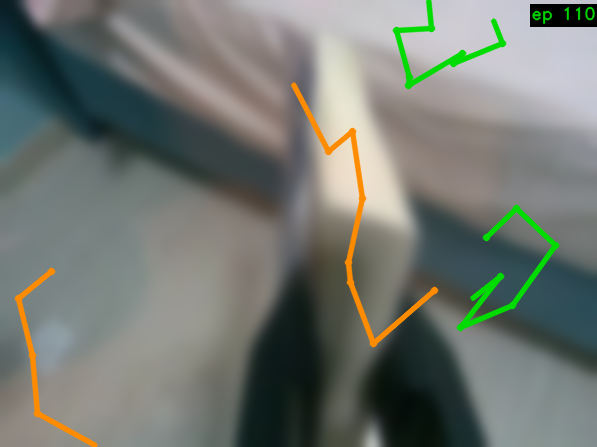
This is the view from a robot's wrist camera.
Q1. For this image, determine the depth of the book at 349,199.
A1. 0.065 metres

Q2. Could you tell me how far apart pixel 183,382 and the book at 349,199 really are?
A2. 0.689 metres

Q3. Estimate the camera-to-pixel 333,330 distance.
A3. 0.069 metres

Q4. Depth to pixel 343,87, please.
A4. 0.111 metres

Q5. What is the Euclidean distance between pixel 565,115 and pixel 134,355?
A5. 0.724 metres

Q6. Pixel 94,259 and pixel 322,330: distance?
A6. 0.838 metres

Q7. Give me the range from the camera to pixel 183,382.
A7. 0.655 metres

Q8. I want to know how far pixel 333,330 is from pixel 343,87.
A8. 0.073 metres

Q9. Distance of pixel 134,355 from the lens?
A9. 0.680 metres

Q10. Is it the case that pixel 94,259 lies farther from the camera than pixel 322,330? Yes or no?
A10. Yes

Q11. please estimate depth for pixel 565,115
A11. 0.336 metres

